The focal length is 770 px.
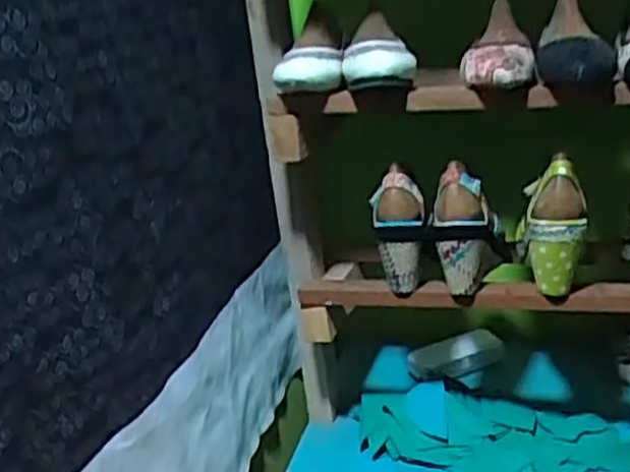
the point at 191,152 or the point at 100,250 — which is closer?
the point at 100,250

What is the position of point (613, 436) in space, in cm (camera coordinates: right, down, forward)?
(40.0, 27.0, 104.4)

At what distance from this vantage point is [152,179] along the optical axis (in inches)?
28.89

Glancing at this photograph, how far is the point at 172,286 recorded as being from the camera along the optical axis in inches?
30.96

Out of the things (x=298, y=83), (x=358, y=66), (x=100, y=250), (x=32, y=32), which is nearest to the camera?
(x=32, y=32)

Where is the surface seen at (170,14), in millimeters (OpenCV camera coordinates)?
(-140, -214, 743)

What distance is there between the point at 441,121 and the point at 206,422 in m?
0.438

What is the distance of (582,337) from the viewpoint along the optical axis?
1.231 meters

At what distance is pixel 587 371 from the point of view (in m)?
1.206

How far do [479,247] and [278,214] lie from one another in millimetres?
242

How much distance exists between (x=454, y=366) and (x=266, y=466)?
33.2cm

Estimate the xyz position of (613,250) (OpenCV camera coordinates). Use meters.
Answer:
(0.406, 0.020, 1.061)

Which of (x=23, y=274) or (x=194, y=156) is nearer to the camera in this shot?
(x=23, y=274)

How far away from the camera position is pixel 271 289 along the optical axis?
41.49 inches

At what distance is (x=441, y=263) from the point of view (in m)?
0.908

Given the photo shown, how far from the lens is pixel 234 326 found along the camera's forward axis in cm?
98.3

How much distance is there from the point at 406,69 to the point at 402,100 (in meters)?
0.035

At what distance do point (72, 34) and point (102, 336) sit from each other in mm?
257

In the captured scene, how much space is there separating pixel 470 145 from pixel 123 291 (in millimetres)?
484

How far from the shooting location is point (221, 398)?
0.917 m

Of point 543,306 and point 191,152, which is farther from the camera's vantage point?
point 543,306

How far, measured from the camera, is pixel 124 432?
0.724m

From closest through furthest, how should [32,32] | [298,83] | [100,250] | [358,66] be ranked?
[32,32], [100,250], [298,83], [358,66]
